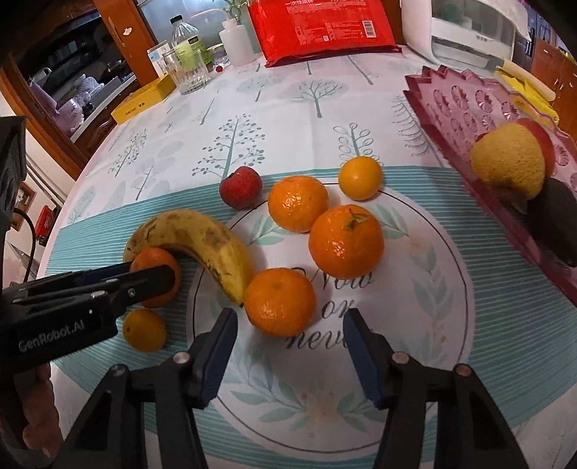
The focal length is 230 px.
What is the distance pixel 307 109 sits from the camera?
25.0cm

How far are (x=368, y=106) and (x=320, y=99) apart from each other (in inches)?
2.50

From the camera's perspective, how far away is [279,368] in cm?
12.2

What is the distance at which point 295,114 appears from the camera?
24.8cm

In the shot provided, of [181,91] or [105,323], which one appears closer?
[105,323]

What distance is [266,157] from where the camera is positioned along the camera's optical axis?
0.217 metres

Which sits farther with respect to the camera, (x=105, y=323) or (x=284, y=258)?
(x=284, y=258)

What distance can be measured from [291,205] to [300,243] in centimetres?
3.2

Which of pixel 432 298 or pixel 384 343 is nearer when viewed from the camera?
pixel 384 343

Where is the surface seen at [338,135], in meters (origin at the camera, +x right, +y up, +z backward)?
(0.050, 0.100, -0.214)

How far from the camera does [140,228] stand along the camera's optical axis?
0.166m

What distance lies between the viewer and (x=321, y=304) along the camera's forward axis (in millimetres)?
137

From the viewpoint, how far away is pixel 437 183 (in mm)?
164

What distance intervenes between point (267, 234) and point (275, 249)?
0.014 meters

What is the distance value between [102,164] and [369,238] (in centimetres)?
51.5

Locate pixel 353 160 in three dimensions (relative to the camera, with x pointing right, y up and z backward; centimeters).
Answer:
(4.7, 5.5, -15.7)

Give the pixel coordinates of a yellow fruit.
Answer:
(509, 165)

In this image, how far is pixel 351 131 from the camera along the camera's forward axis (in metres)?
0.214
